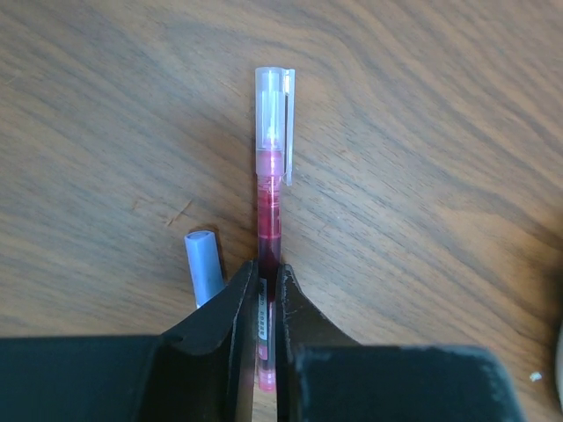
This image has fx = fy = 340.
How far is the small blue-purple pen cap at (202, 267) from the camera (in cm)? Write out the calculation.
Physical size ≈ 1.2 cm
Endpoints: (190, 270), (219, 265)
Size in the image = √((219 - 190)² + (270 - 265)²) = 29 px
Depth = focal length · physical size / size in the image = 340 · 1.2 / 29 = 14.1 cm
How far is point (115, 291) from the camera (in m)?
0.146
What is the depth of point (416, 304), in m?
0.169
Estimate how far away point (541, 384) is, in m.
0.194
